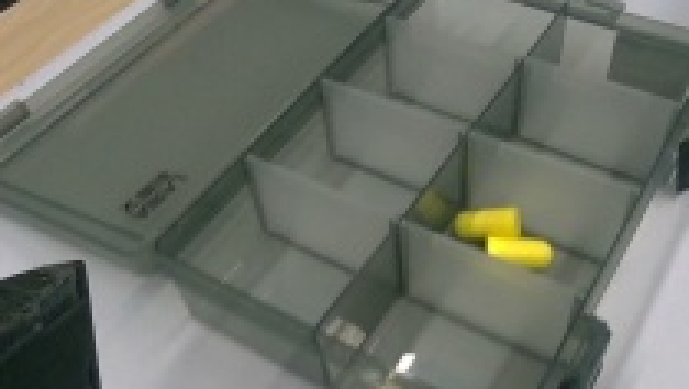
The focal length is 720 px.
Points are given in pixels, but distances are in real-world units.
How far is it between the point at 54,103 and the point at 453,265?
0.717 ft

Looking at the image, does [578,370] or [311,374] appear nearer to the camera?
[578,370]

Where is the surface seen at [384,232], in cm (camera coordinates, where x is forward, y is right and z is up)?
(24.1, 1.4, -1.3)

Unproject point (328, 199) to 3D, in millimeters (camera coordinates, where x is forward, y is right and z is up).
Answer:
(246, -5, -2)

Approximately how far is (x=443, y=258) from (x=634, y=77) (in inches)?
5.76

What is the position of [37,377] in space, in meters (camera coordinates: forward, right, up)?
(0.072, -0.031, -0.019)

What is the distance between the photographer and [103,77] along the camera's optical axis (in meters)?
0.361

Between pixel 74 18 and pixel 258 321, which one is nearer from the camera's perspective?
pixel 258 321

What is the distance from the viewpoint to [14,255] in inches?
11.51

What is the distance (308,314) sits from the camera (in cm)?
26.0

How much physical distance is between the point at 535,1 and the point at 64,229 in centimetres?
22.1

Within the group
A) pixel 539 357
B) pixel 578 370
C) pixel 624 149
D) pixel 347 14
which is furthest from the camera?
pixel 347 14

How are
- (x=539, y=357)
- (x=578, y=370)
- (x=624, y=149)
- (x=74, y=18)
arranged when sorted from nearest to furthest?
(x=578, y=370)
(x=539, y=357)
(x=624, y=149)
(x=74, y=18)

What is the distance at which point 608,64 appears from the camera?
0.318m

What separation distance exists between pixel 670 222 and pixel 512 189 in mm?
69

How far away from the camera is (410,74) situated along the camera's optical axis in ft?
1.063

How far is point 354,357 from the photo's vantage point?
0.668ft

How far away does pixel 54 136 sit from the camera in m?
0.333

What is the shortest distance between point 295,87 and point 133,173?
0.277 feet

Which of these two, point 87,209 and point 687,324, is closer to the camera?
point 687,324

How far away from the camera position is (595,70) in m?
0.323

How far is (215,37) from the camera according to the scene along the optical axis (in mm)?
376

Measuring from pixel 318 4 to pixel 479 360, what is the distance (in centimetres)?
22.0
